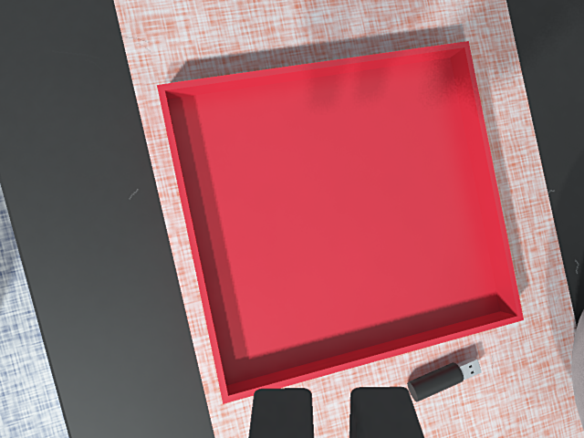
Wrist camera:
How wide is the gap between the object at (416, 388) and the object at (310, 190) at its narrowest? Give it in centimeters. 1.8
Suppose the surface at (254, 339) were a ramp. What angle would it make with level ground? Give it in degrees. 0
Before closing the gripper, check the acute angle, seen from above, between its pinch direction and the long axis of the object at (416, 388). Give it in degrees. 18
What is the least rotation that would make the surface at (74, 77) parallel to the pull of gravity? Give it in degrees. 90
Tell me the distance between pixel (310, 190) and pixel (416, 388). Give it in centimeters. 12.3
